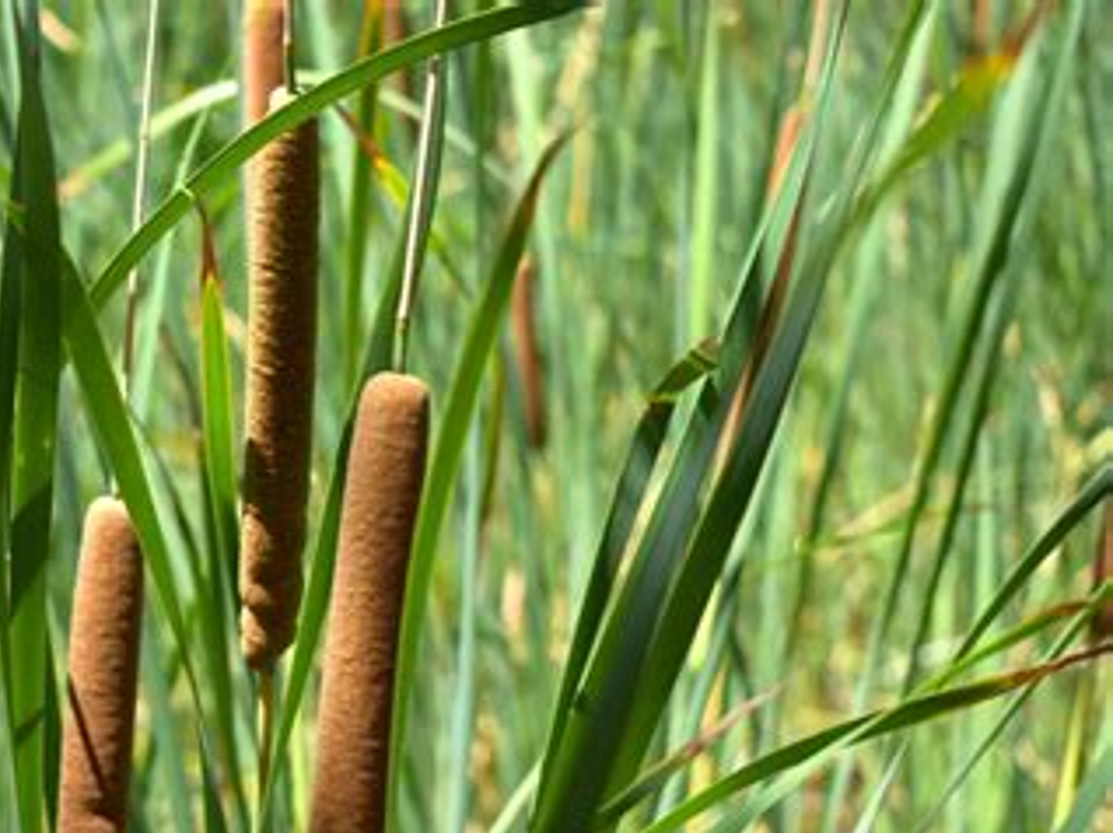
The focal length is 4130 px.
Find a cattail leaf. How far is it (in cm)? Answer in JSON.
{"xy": [456, 428], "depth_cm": 120.9}
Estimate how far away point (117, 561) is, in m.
1.206
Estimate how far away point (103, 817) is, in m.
1.210
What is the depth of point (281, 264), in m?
1.197
